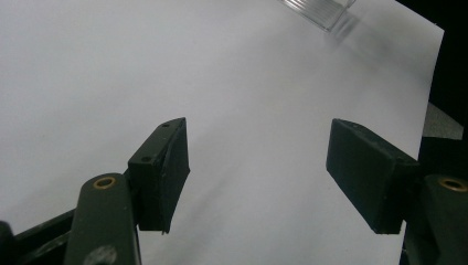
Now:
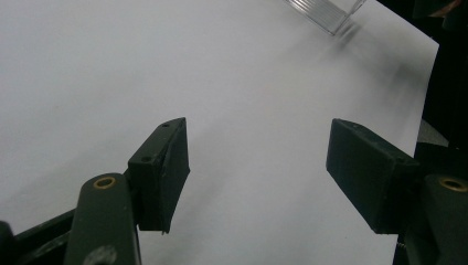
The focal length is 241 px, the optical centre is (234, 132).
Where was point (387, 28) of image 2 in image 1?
[388, 18]
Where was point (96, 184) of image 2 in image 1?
on the gripper
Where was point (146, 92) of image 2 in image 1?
[137, 104]
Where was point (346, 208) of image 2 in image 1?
[346, 211]
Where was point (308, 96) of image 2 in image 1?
[304, 96]
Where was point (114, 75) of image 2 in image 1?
[104, 90]
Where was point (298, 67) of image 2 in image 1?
[293, 67]
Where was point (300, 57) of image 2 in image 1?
[295, 57]
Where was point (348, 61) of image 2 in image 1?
[346, 56]
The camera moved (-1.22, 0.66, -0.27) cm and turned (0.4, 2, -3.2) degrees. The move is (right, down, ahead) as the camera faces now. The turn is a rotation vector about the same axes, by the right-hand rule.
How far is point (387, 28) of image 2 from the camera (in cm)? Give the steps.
In image 1: (388, 18)
Lens distortion: small
Without the rotation = (388, 18) rotated by (-0.4, -2, 3.2) degrees = (382, 31)
Disparity in x = 382 - 387 = -5 px, too small to triangulate
Depth by eye: about 41.1 cm
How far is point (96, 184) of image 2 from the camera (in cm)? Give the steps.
In image 1: it moves with the camera, so can't triangulate
Depth by eye: about 7.2 cm
